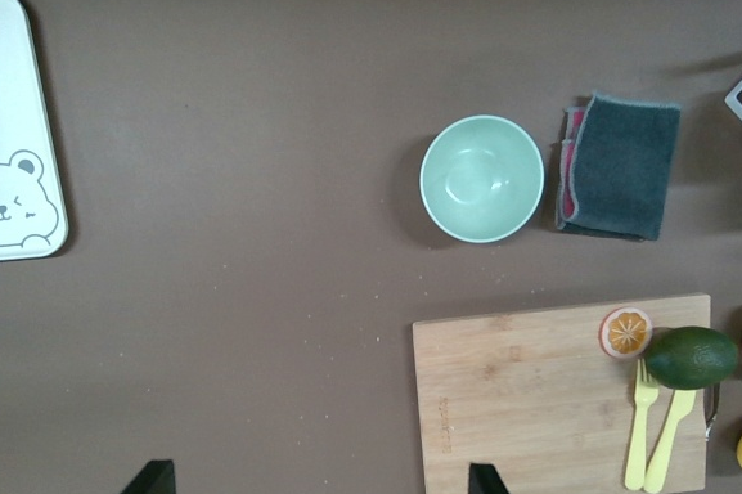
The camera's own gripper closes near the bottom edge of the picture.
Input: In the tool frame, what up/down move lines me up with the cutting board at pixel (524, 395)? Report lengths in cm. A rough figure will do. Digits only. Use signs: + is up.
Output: -10
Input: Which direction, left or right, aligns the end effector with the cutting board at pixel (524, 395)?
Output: right
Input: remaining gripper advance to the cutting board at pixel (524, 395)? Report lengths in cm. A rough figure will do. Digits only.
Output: 39
